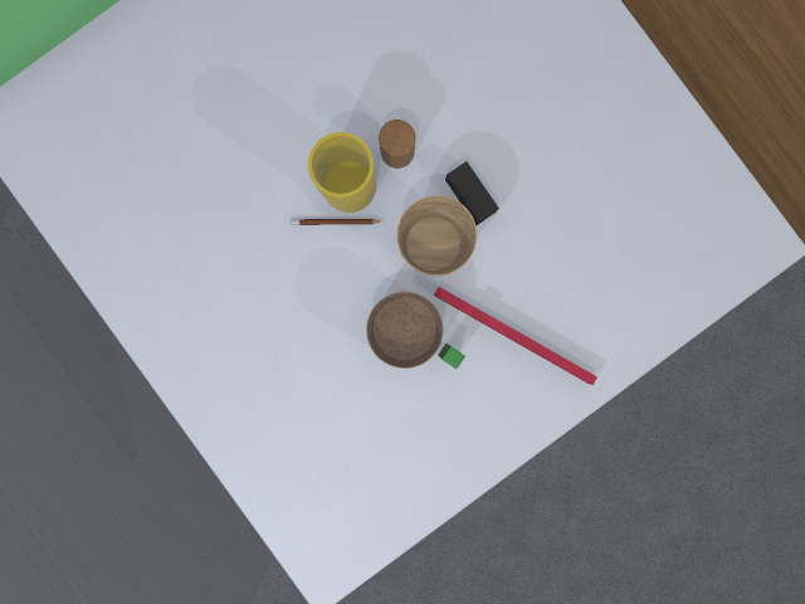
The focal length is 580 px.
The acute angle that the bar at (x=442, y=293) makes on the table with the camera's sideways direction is 30 degrees.
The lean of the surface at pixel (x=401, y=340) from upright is 90 degrees.
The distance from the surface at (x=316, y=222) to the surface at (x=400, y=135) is 15.0 cm.
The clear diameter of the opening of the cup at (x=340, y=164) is 6.3 cm.
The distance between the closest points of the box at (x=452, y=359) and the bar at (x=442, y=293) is 4.4 cm.
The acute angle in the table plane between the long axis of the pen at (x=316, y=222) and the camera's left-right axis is 0 degrees.
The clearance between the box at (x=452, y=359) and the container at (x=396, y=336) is 0.9 cm.
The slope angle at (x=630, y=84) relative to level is 0 degrees.
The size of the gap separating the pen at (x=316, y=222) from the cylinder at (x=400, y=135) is 6.9 cm.
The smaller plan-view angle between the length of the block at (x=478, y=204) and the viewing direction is 34 degrees.
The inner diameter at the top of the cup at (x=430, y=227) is 8.8 cm.
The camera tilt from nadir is 1 degree.
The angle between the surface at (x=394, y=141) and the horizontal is 0 degrees.
